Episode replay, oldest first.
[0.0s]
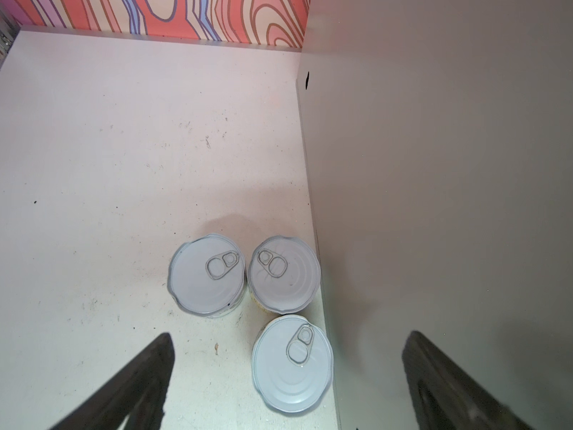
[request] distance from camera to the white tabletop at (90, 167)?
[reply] 324mm
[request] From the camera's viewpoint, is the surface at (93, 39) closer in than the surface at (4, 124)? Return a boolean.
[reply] false
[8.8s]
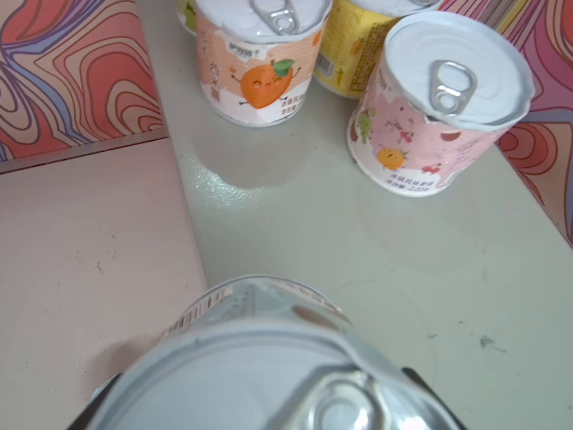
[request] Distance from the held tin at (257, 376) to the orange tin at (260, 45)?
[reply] 148mm
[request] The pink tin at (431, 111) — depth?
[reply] 157mm
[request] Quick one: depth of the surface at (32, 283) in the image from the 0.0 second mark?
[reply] 266mm
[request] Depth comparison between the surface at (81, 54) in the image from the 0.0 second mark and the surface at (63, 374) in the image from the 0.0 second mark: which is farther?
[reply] the surface at (81, 54) in the image from the 0.0 second mark
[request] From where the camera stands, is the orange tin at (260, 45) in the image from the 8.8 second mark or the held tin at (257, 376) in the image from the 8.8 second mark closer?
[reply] the held tin
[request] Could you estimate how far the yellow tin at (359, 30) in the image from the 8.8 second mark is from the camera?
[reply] 195mm
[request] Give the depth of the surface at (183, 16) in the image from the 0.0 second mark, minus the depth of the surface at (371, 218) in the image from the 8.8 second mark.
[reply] 235mm
